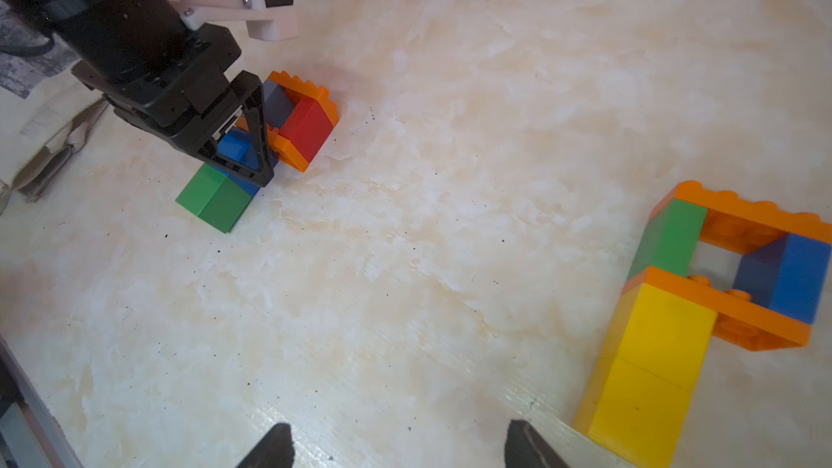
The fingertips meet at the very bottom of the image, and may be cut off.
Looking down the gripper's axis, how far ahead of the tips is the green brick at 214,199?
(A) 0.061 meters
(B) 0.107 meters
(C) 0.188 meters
(C)
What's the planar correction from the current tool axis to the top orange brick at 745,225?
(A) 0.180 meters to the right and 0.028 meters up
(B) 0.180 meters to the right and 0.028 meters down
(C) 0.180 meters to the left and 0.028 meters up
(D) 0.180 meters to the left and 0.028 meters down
(A)
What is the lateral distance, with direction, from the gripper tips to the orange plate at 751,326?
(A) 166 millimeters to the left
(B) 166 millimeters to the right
(B)
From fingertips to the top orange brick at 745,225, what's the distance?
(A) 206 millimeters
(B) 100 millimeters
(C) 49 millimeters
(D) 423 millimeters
(A)
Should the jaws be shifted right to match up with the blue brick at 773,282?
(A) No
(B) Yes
(B)
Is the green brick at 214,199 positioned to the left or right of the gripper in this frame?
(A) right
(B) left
(B)
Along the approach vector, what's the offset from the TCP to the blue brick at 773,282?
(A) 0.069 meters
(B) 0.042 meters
(A)
